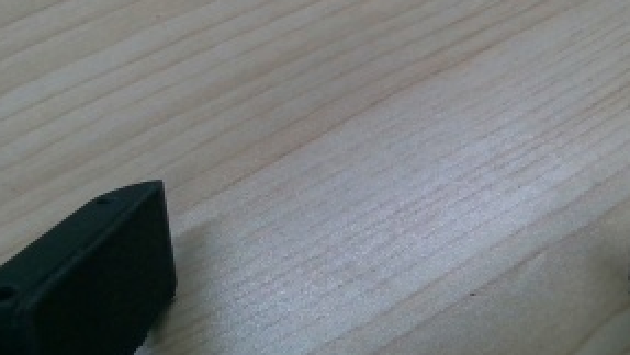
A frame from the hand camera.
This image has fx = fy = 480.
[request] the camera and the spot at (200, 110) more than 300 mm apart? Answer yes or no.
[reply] No
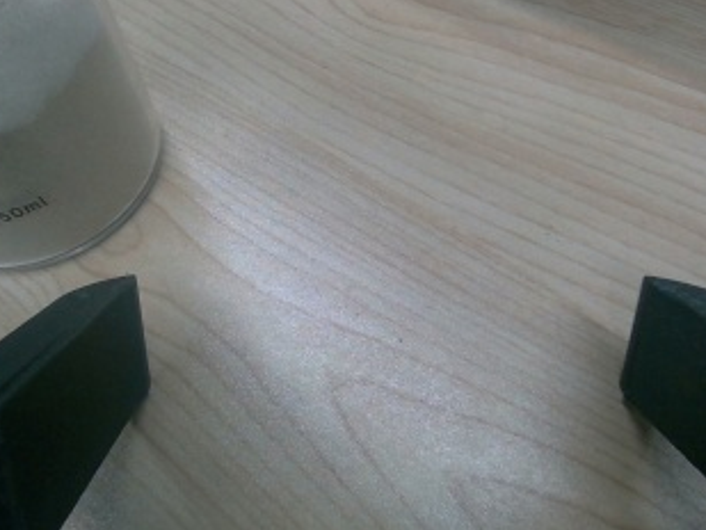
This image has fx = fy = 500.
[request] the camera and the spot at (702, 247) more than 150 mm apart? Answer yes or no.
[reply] No
